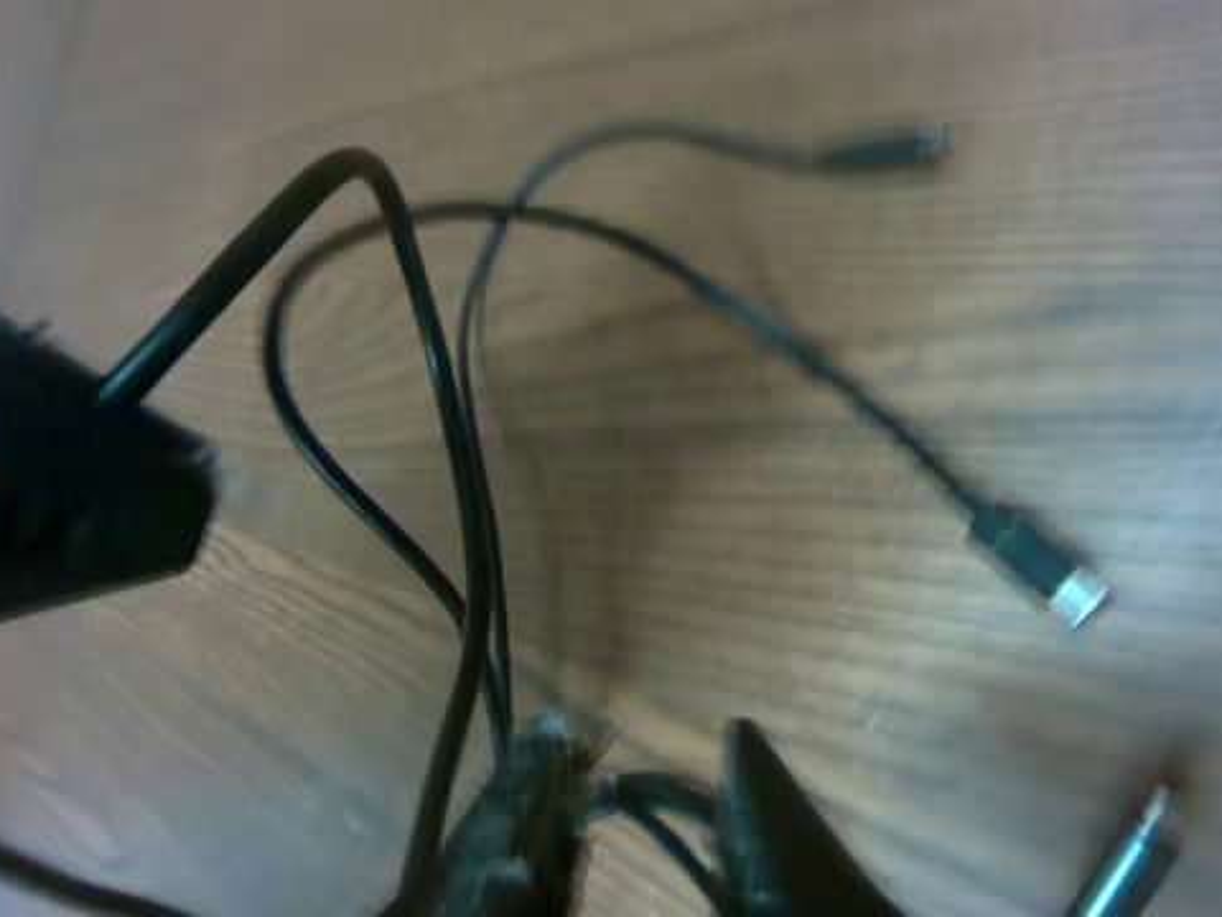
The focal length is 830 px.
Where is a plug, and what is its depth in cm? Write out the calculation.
Location: (1045, 569)
Endpoints: (976, 513), (1094, 609)
Apparent size = √((1094 - 976)² + (609 - 513)²) = 152 px
Physical size ≈ 3.1 cm
Distance = focal length × physical size / apparent size = 830 × 3.1 / 152 = 16.9 cm
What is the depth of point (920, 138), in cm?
21.5
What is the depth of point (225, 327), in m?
0.436
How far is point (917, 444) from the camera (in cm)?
19.9
